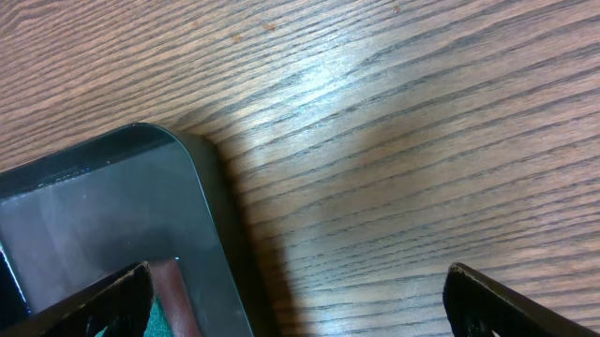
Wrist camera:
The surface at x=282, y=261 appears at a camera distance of 7.0 inches.
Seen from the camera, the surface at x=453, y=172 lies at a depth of 6.0 inches.
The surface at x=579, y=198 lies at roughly 5.7 inches from the camera.
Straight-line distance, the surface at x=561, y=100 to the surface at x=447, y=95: 2.0 inches.
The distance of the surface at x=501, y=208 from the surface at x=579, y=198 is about 1.4 inches.
